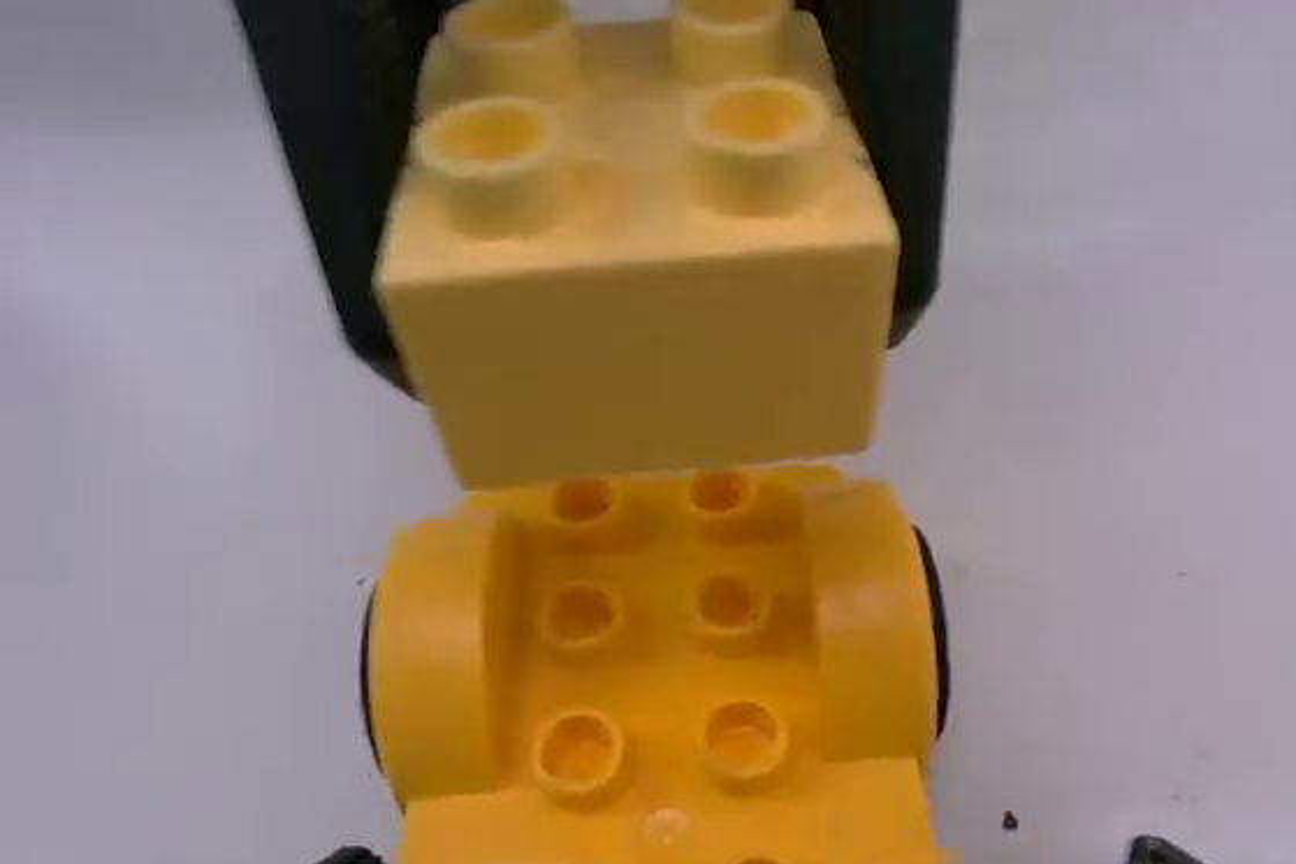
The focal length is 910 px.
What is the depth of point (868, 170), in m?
0.063
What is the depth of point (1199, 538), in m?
0.133
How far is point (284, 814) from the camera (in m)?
0.111
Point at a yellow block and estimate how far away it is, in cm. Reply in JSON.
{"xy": [636, 274], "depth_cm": 5.8}
